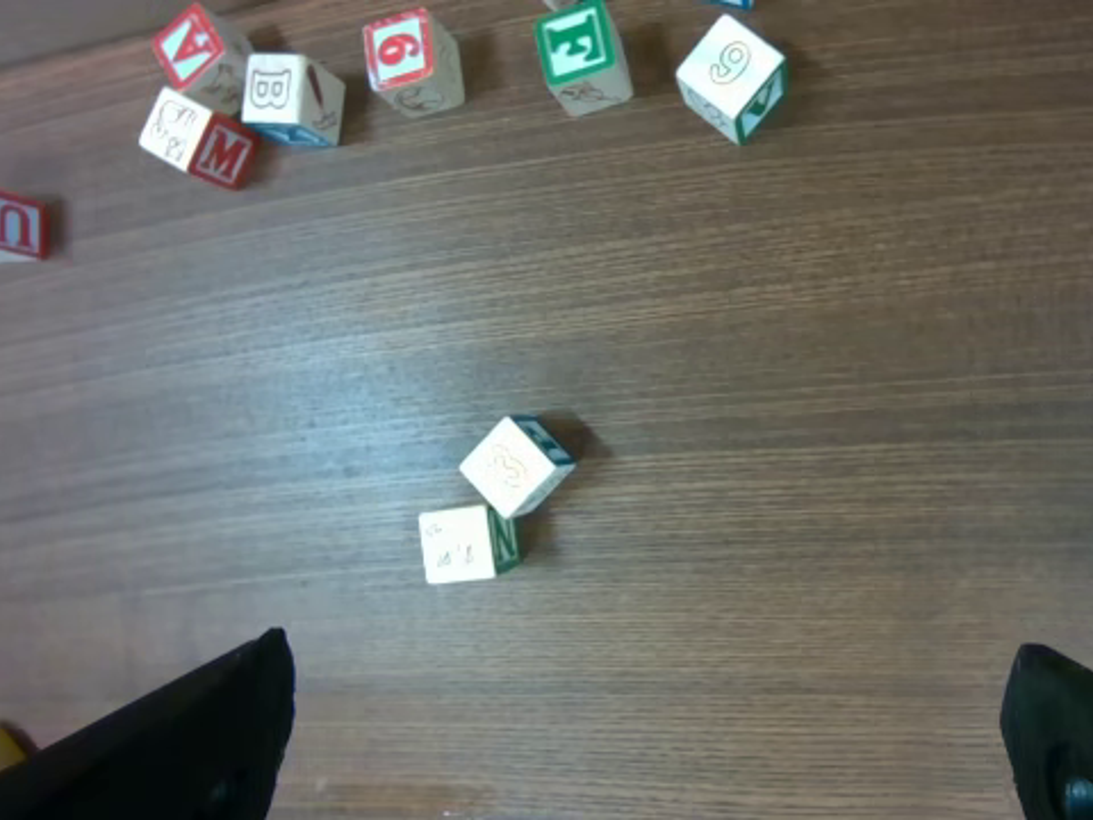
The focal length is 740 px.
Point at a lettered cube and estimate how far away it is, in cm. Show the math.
Pixel: (415, 69)
Edge pixels: (370, 75), (458, 52)
Size in pixels = √((458 - 370)² + (75 - 52)²) = 91 px
Real size ≈ 3.8 cm
Distance = focal length · real size / size in pixels = 740 · 3.8 / 91 = 30.9 cm
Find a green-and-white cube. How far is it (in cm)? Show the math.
Pixel: (577, 37)
Edge pixels: (543, 72), (620, 46)
Size in pixels = √((620 - 543)² + (72 - 46)²) = 81 px
Real size ≈ 3.3 cm
Distance = focal length · real size / size in pixels = 740 · 3.3 / 81 = 30.1 cm
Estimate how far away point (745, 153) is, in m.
0.308
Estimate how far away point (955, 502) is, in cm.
28.9
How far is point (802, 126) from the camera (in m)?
0.304
